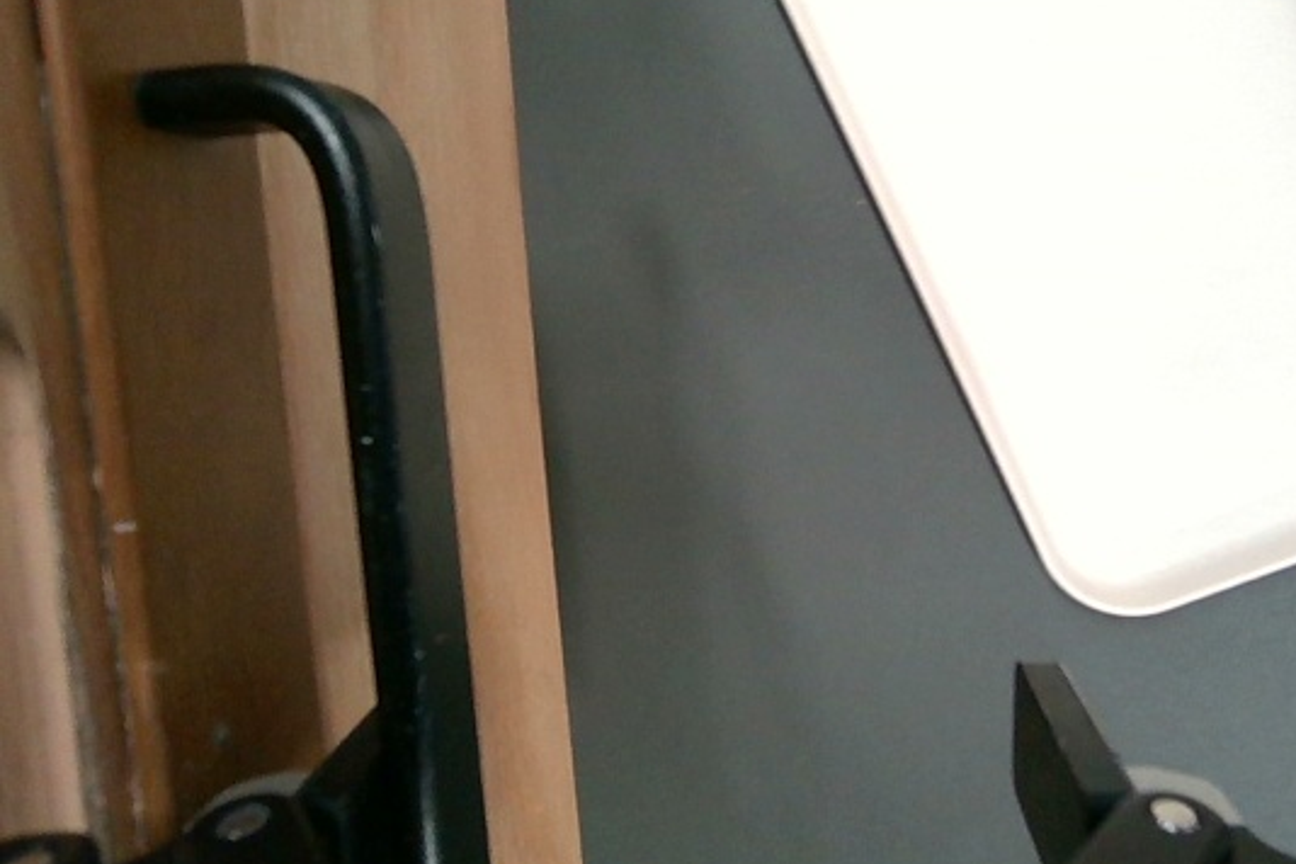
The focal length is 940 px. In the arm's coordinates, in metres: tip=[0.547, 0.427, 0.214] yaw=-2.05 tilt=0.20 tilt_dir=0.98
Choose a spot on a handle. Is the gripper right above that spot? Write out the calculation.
Handle: pixel (391, 503)
Going straight down, the gripper lands at: (877, 428)
Gap right in the image ≈ -0.029 m
Gap up in the image ≈ 0.041 m, ignoring height (the point only appears below the landing spot because of the viewpoint)
Image right, in the arm's axes = (cos(yaw), sin(yaw)) = (cos(-2.05), sin(-2.05)) = (-0.461, -0.887)
Image up, in the arm's axes = (-sin(yaw), cos(yaw)) = (0.887, -0.461)
Move = gap right × image right + gap up × image up = -0.029 × (-0.461, -0.887) + 0.041 × (0.887, -0.461) = (0.050, 0.007) m
Goal = tip + move = (0.547, 0.427) + (0.050, 0.007) = (0.597, 0.434) m
Distance to move = √(0.050² + 0.007²) = 0.050 m
Lined up (within 0.02 m)? 0.050 ≥ 0.02, so no
